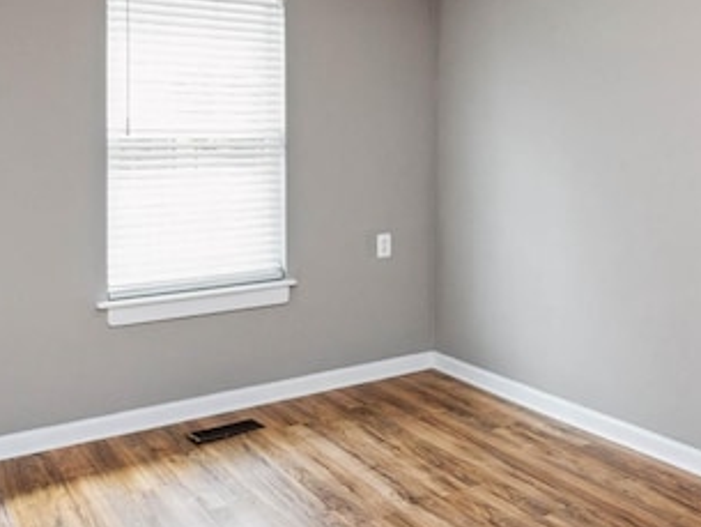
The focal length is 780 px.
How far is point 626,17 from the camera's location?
3.30m

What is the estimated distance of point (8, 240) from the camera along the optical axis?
3.37 m

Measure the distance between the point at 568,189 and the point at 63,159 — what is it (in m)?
2.31

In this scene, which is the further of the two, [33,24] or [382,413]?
[382,413]

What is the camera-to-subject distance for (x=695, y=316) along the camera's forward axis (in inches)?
124

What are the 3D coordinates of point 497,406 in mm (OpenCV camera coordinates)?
(753, 712, 4043)

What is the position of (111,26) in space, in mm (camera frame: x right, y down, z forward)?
(-1071, -1069, 3473)

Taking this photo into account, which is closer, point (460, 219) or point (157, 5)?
point (157, 5)

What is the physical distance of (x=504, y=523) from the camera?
2.86 metres

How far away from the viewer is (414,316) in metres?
4.59

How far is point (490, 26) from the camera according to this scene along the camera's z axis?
13.2 feet

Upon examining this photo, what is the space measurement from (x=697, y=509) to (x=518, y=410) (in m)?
1.15

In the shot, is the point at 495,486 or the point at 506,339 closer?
the point at 495,486

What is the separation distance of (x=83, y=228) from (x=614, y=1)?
2.57m

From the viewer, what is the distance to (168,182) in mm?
3727

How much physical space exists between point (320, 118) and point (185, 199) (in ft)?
2.78

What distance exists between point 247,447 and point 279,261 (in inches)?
39.1

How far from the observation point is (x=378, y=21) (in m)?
4.22

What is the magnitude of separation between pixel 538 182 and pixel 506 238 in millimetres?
376

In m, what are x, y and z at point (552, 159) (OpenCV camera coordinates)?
(0.99, -0.51, 3.75)

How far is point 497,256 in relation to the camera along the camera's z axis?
416 centimetres
